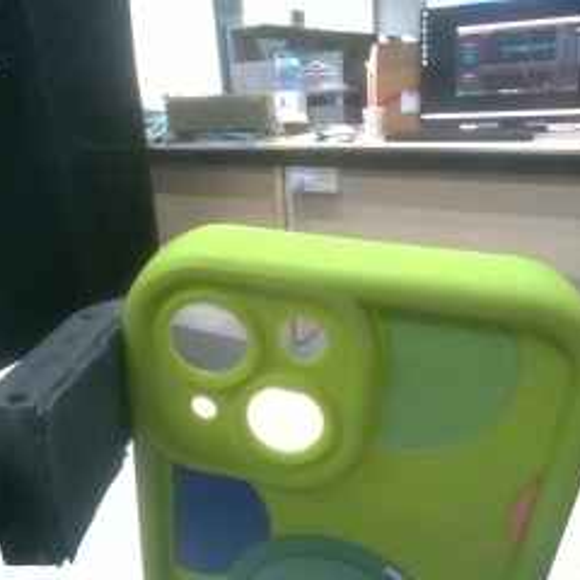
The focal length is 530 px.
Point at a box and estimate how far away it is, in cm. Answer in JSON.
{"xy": [392, 66], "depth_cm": 178.2}
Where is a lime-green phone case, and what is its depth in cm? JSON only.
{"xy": [370, 385], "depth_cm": 8.3}
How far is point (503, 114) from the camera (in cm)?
174.0
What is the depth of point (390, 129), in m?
1.856
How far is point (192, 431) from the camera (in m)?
0.091
